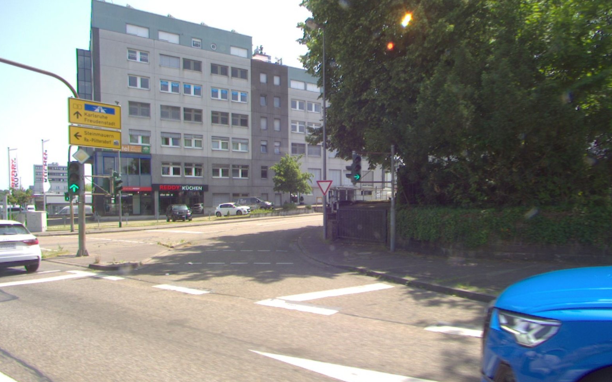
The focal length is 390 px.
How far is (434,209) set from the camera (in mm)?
12219

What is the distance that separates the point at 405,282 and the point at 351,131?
1522 centimetres

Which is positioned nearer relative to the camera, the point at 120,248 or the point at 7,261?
the point at 7,261

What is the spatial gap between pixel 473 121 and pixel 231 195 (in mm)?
42736

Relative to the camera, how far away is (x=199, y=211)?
53.2m

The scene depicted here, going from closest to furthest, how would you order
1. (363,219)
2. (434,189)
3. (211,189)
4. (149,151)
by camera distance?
(434,189) < (363,219) < (149,151) < (211,189)

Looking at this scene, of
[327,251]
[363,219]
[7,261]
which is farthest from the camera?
[363,219]

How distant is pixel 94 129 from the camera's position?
14804 mm

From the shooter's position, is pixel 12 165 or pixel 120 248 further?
pixel 12 165

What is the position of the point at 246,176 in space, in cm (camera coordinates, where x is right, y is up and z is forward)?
(-783, 180, 5195)

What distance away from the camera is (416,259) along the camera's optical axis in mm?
11167

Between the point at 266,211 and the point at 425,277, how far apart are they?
36.3 metres

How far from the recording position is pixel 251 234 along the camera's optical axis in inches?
957

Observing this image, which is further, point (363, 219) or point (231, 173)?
point (231, 173)

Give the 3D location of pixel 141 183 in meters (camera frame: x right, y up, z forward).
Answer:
(-18.93, 0.85, 45.40)

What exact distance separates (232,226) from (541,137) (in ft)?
82.2

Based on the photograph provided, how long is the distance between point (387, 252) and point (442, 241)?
2.26m

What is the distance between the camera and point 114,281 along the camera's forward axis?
353 inches

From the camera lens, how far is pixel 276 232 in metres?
25.0

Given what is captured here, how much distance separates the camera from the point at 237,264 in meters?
11.9

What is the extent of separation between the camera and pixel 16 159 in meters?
36.2

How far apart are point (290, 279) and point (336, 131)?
40.5ft

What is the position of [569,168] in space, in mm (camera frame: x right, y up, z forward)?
(6557, 547, 9441)
